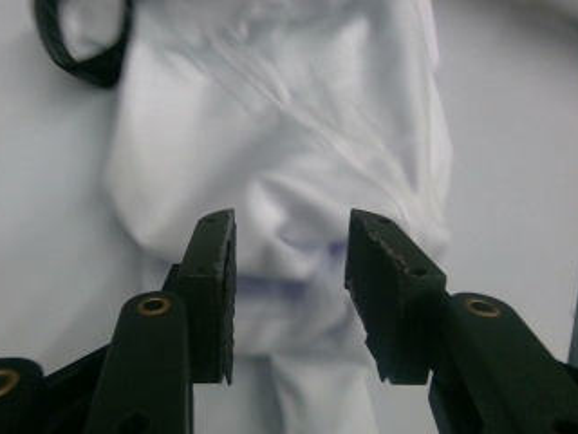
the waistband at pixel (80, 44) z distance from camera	0.204 m
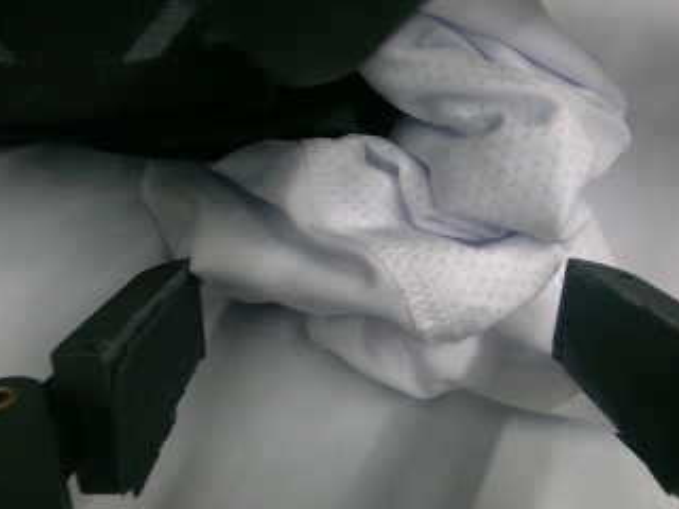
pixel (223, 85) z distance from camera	0.070 m
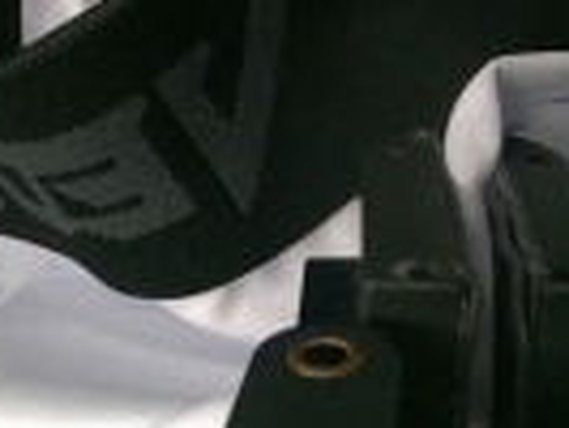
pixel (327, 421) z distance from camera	0.064 m
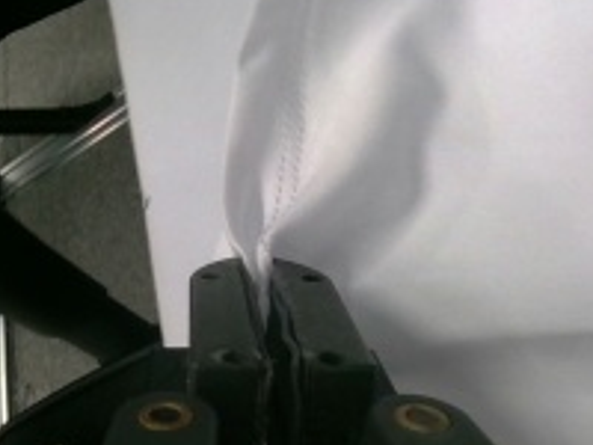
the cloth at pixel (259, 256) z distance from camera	0.127 m
